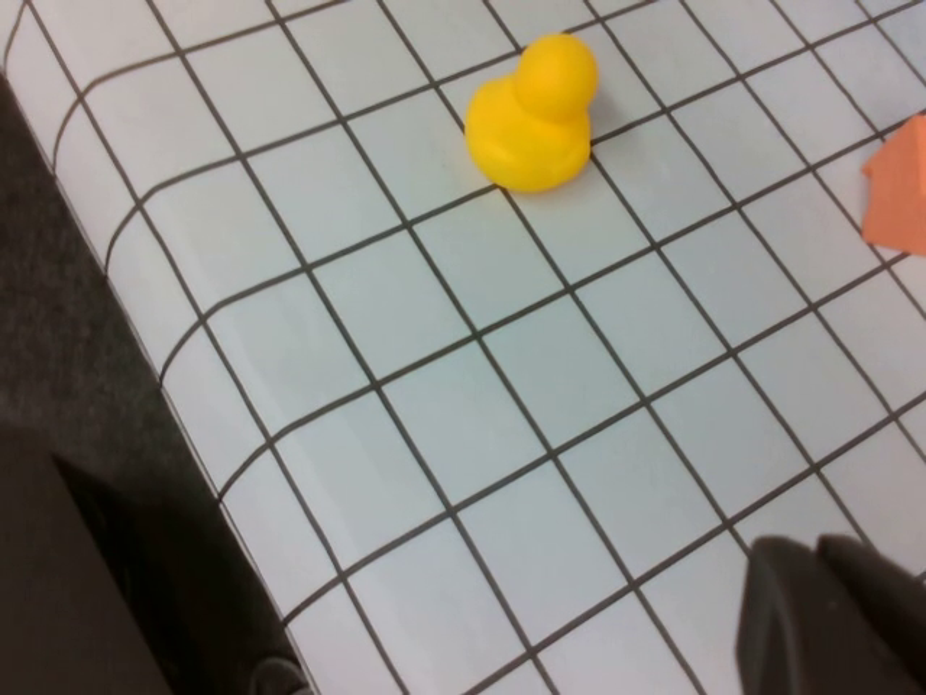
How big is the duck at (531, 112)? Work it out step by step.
Real span ≈ 4.9 cm
Endpoints: (531, 45), (531, 191)
Span in pixels = 191 − 45 = 146 px
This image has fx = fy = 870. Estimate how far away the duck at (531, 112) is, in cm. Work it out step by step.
Depth = focal length × real span / span in pixels = 870 × 4.9 / 146 = 29.2 cm
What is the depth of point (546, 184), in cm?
31.3
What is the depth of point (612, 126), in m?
0.338
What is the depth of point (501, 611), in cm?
26.2
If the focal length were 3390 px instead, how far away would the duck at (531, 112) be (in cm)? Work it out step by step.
Depth = focal length × real span / span in pixels = 3390 × 4.9 / 146 = 113.8 cm
